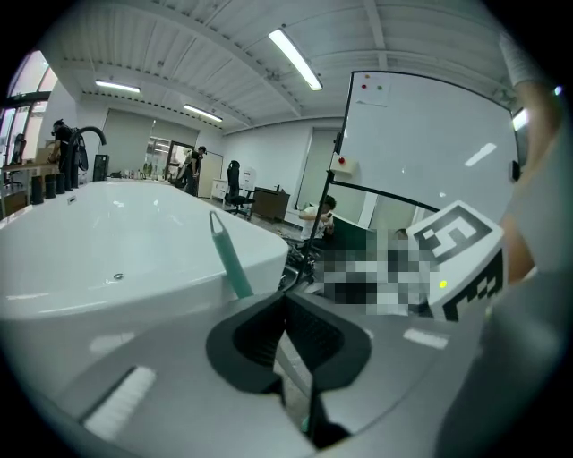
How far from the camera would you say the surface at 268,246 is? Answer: about 10.7 inches
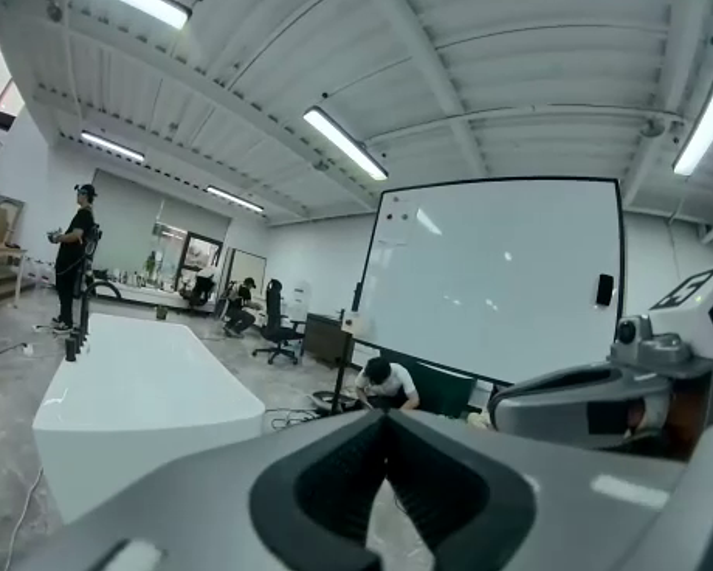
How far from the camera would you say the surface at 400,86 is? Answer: about 61.5 inches
